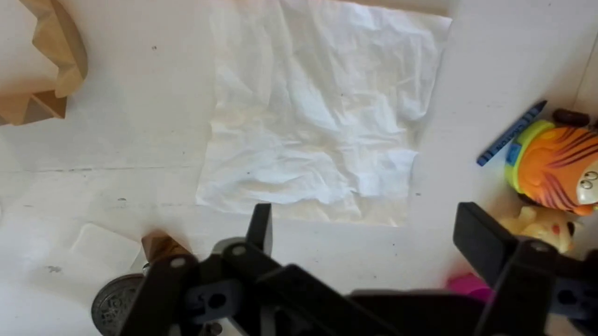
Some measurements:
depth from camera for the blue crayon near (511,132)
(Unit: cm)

~33.8 cm

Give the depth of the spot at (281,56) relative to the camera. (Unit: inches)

~10.9 in

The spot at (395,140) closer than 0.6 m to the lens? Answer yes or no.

yes

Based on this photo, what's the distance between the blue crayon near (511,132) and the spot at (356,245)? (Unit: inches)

~7.6 in

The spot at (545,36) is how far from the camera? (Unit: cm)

~30.8 cm

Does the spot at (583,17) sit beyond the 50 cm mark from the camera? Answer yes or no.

no

